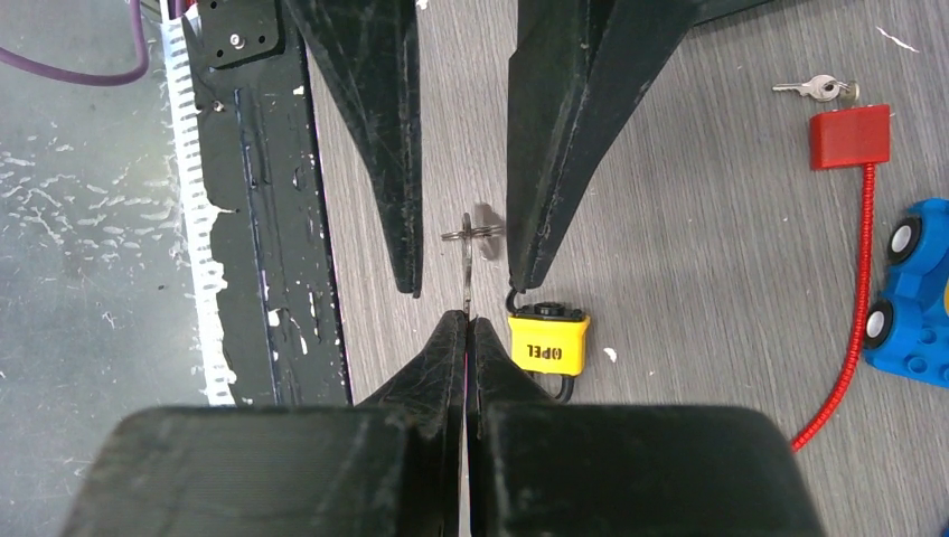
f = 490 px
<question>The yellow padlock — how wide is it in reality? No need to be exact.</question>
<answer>Just about 4 cm.</answer>
